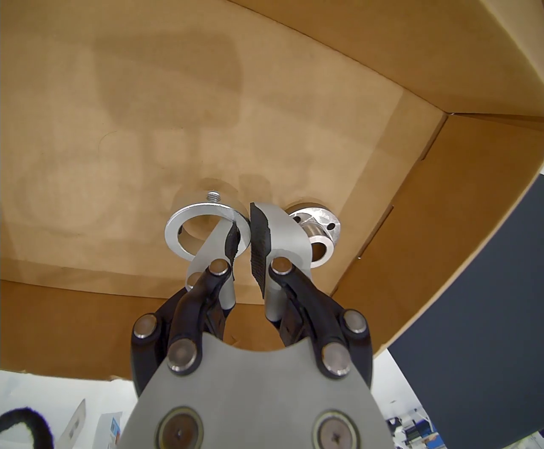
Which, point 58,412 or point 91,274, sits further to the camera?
point 58,412

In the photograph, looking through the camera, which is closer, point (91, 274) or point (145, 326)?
point (145, 326)

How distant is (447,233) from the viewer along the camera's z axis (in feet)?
0.403

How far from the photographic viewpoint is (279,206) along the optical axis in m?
0.148

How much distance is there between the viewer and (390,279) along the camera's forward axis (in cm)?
15.5

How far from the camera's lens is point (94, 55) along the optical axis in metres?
0.091

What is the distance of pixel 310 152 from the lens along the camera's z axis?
132 millimetres

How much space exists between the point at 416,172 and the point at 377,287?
0.317ft

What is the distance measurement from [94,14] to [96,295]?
0.182 m

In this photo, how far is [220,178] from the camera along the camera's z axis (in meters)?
0.131

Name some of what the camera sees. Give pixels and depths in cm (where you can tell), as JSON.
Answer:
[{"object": "flanged metal hub", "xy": [318, 230], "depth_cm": 14.3}, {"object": "flat metal ring", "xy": [178, 221]}]

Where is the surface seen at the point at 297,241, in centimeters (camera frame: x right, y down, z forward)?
(1.8, 1.1, 9.9)

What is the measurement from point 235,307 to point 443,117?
225 millimetres

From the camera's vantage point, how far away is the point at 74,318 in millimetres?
141

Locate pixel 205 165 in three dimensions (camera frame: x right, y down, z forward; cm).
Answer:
(-3.4, -3.2, 12.6)

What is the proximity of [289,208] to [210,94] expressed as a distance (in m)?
0.087

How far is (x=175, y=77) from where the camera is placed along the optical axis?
0.101 meters

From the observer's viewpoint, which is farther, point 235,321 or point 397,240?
point 235,321
